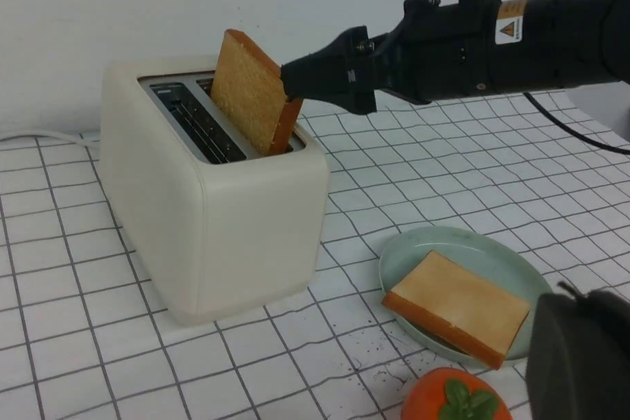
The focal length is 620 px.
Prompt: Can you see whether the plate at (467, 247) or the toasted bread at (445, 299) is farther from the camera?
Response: the plate

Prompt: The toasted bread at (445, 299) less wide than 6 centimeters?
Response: no

